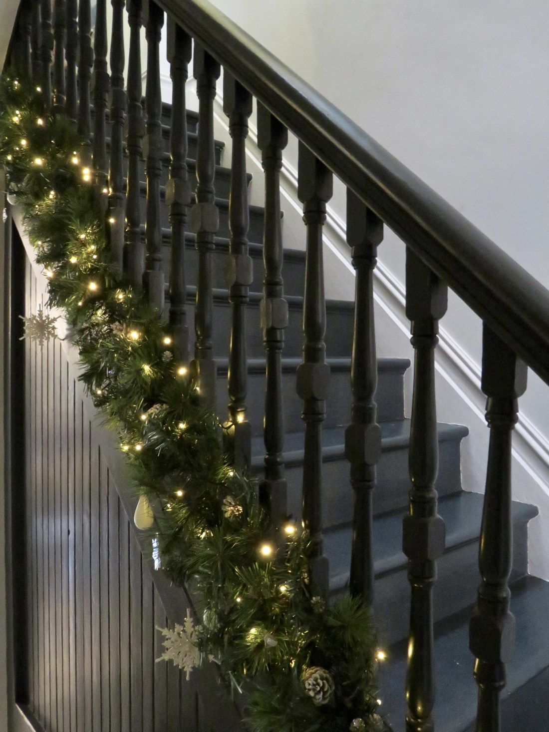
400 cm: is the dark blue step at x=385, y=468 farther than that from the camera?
No.

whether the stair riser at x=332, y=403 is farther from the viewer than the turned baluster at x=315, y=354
Yes.

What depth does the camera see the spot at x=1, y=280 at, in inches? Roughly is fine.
About 101 in.

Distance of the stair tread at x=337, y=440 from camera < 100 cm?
No.

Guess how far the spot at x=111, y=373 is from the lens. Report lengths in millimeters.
About 1667 mm.

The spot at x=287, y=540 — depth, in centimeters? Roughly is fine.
About 143 cm.

